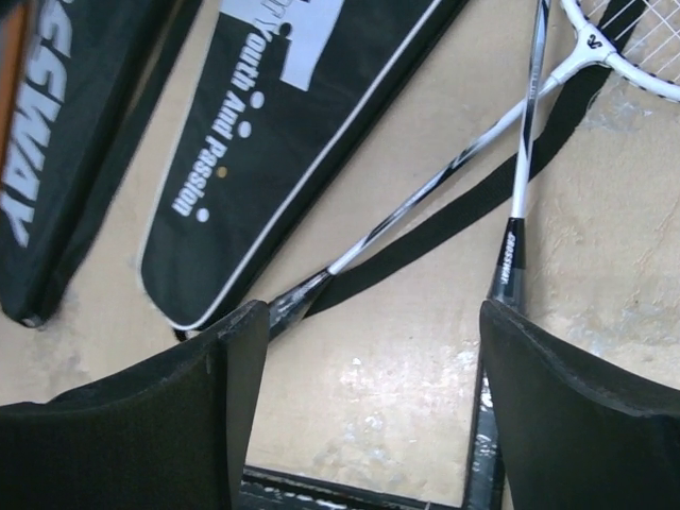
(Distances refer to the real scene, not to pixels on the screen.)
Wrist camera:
* **the point at (31, 142) / the point at (255, 227) distance:** 29.2 cm
* **Euclidean the point at (316, 128)–the point at (321, 87):** 2.7 cm
* **less depth (the point at (148, 49) vs the point at (343, 452)):** the point at (343, 452)
* **measured depth of the point at (255, 227):** 35.0 cm
* **distant one of the point at (321, 87), the point at (31, 142):** the point at (31, 142)
* **measured depth of the point at (180, 68):** 39.9 cm
